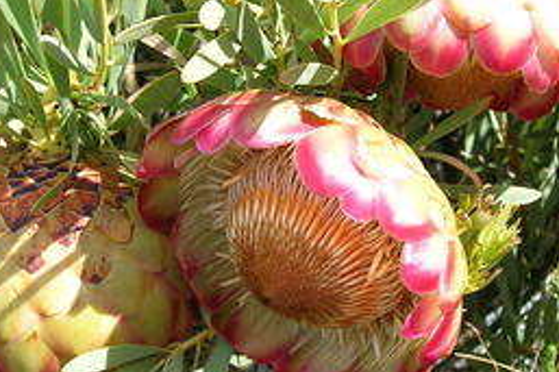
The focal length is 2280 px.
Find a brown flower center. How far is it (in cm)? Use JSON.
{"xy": [307, 249], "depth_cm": 52.7}
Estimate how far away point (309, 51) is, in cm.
55.6
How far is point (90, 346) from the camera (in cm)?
53.9
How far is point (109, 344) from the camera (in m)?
0.54
